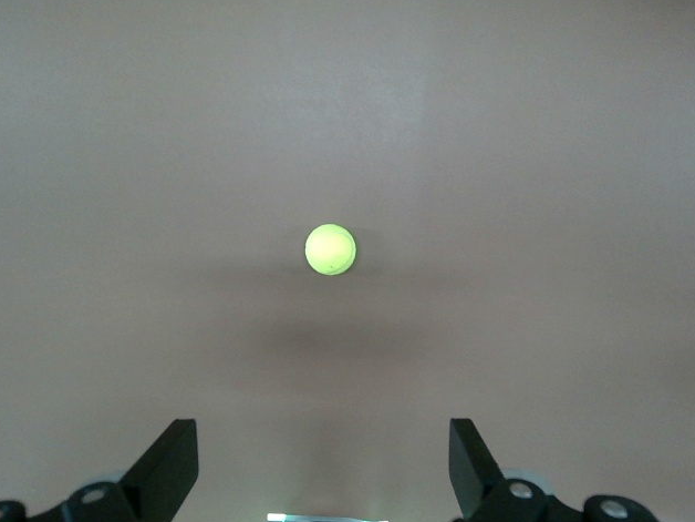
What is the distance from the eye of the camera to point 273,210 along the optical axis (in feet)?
1.91

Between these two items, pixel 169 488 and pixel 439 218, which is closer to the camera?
pixel 169 488

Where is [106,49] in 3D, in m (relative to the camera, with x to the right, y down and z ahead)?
(-0.303, -0.267, 0.542)

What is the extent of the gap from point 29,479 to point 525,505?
2.732ft

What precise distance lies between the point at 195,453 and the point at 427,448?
0.57m

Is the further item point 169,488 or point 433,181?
point 433,181

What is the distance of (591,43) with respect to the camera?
539 mm

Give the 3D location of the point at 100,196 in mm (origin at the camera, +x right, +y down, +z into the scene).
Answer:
(-334, -87, 579)

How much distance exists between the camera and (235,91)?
552 millimetres

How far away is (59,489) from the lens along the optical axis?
2.200ft

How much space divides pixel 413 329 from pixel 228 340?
267 millimetres

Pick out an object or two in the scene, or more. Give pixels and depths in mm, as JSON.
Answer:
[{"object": "ball", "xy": [330, 248], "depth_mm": 542}]

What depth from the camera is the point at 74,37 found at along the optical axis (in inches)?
21.23

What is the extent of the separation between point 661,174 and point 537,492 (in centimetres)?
62.8

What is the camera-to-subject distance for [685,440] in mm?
651

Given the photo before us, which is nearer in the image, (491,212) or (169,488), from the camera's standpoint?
(169,488)

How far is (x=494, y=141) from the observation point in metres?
0.56

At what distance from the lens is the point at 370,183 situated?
1.887 ft
